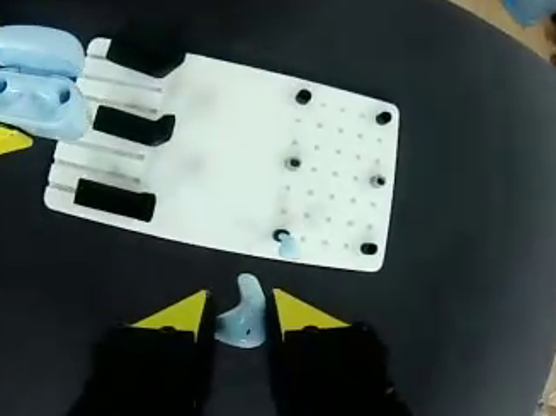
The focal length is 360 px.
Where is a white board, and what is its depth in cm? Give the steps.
Position in the image: (226, 184)
Endpoints: (209, 247), (251, 68)
Size in pixels = sqrt((251 - 209)^2 + (247 - 68)^2) = 184 px
True size: about 15.7 cm
Depth = focal length * true size / size in pixels = 360 * 15.7 / 184 = 30.7 cm
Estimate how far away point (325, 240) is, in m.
0.296
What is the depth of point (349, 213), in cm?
30.3
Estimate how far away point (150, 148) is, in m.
0.285
